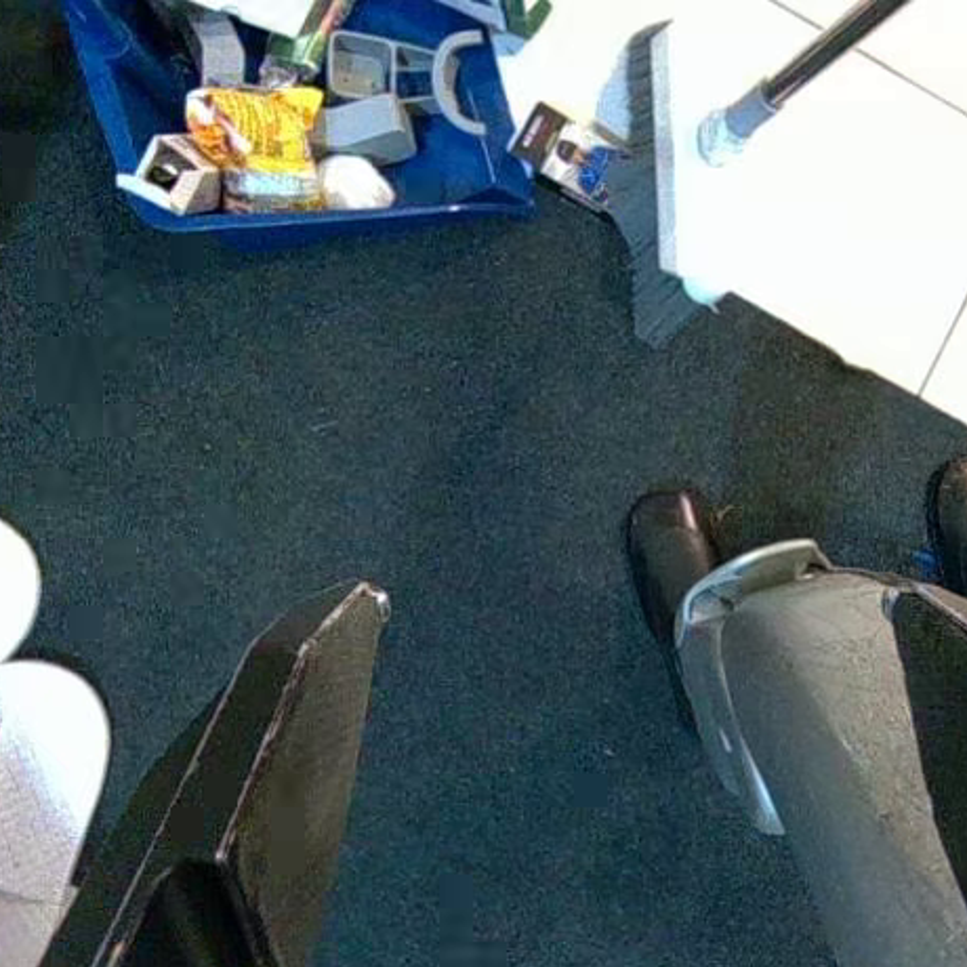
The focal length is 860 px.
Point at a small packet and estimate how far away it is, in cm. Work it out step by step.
Location: (249, 131)
Edges: (202, 150), (310, 150)
Size in pixels = 310 - 202 = 108 px
Real size: about 6.6 cm
Distance = focal length * real size / size in pixels = 860 * 6.6 / 108 = 52.6 cm
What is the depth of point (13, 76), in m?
0.627
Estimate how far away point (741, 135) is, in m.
0.567
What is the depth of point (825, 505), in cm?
67.7
